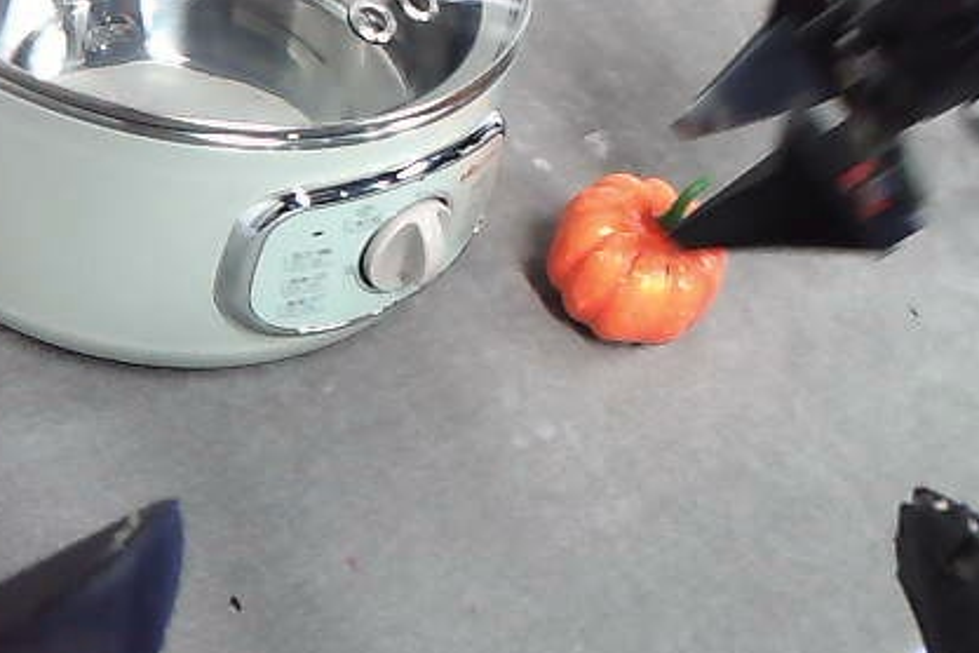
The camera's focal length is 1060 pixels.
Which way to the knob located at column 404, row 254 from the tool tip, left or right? Going by the photo, left.
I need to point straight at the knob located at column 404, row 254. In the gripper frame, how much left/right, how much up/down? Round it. Go 2 in to the left and 2 in down.
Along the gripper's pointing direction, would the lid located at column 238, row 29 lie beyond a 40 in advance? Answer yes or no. No.
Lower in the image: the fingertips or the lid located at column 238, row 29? The fingertips are lower in the image.
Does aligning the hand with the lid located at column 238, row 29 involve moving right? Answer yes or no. No.
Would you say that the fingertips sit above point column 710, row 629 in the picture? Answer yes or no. Yes.
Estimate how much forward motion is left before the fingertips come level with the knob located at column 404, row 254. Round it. Approx. 10 in.
